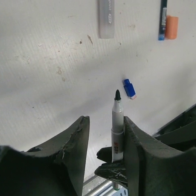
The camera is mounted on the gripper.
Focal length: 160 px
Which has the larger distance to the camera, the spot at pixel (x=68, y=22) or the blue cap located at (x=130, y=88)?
blue cap located at (x=130, y=88)

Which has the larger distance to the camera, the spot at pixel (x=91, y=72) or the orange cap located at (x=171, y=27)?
orange cap located at (x=171, y=27)

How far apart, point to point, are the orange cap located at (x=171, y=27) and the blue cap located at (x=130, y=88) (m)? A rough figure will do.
0.15

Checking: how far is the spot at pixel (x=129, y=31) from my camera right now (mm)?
275

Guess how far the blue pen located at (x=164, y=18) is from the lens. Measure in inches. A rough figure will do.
12

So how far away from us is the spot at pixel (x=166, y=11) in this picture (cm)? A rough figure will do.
31

